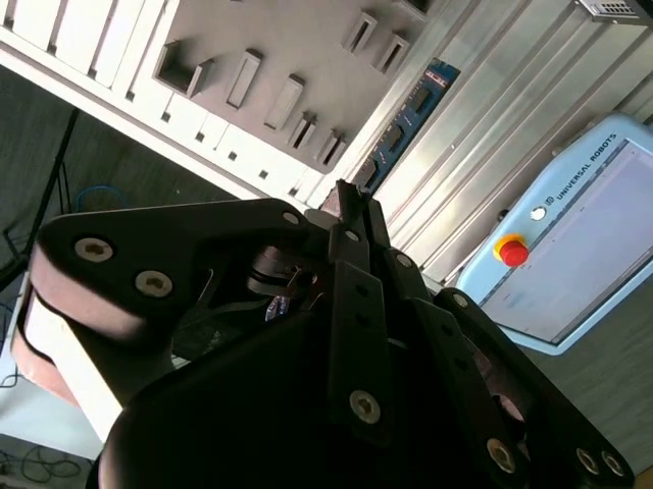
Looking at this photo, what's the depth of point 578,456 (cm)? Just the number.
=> 8.4
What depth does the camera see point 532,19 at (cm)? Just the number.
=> 38.1
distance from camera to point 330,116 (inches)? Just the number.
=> 16.6
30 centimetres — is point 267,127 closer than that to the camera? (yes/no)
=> No
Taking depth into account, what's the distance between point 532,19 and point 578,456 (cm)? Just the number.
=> 41.8
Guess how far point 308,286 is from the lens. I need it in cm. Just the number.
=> 11.4
